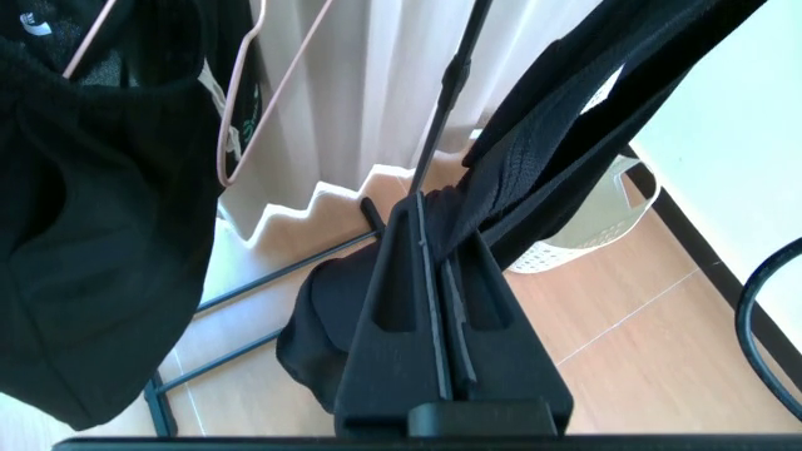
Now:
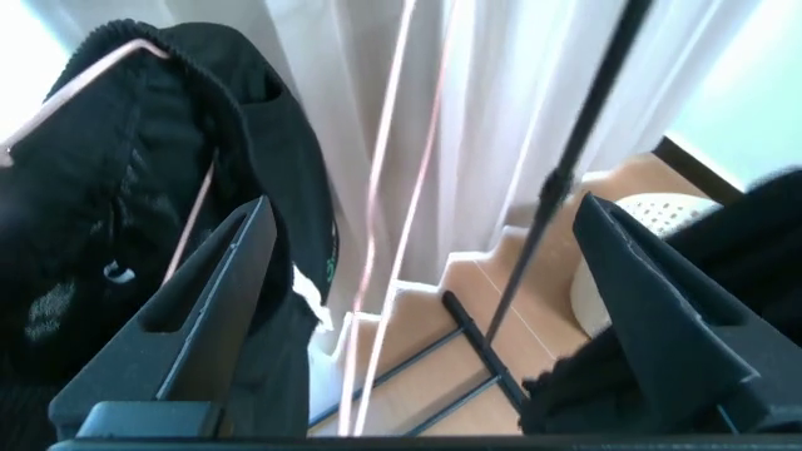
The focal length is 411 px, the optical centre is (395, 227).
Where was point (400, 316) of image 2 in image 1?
[318, 217]
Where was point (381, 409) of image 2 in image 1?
[289, 294]
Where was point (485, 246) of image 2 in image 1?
[408, 162]
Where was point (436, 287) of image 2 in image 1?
[356, 193]
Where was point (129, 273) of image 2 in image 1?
[45, 27]
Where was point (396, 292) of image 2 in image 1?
[318, 194]
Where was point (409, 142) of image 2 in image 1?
[341, 27]
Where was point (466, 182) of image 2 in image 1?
[395, 88]
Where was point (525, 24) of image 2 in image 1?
out of view
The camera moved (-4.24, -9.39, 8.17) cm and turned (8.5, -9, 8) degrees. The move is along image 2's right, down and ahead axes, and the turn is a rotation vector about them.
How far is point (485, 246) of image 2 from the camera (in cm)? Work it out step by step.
In image 1: (408, 162)
Lens distortion: small
Without the rotation = (408, 162) rotated by (-8.5, 9, -8) degrees = (468, 217)
Disparity in y = 217 - 246 = -29 px
Pixels from centre = 217 - 227 = -10 px
Depth = (focal length × move down - pixels from centre × move ahead) / disparity = (411 × (-9.39) - (-10) × 8.17) / (-29) = (-3859.29 - (-81.7)) / (-29) = -3777.59 / (-29) = 130.3 cm
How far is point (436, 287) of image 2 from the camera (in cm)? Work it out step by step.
In image 1: (356, 193)
Lens distortion: small
Without the rotation = (356, 193) rotated by (-8.5, 9, -8) degrees = (421, 255)
Disparity in y = 255 - 287 = -32 px
Pixels from centre = 255 - 227 = 28 px
Depth = (focal length × move down - pixels from centre × move ahead) / disparity = (411 × (-9.39) - 28 × 8.17) / (-32) = (-3859.29 - 228.76) / (-32) = -4088.05 / (-32) = 127.8 cm
